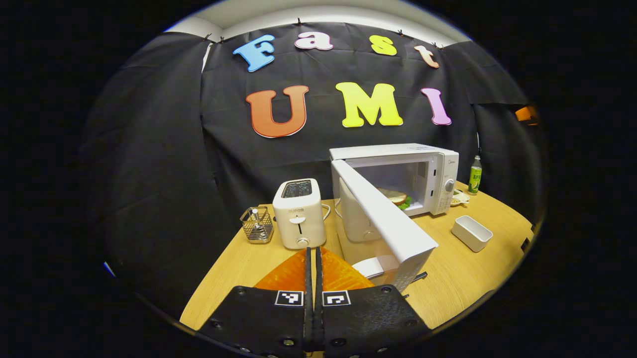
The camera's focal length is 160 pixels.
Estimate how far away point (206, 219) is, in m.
0.604
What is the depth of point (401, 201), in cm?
43.2
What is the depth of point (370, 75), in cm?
65.3
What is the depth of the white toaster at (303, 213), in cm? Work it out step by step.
Physical size ≈ 11.3 cm
Endpoints: (276, 218), (323, 210)
Size in pixels = √((323 − 276)² + (218 − 210)²) = 48 px
Depth = focal length × physical size ÷ size in pixels = 160 × 11.3 ÷ 48 = 37.7 cm
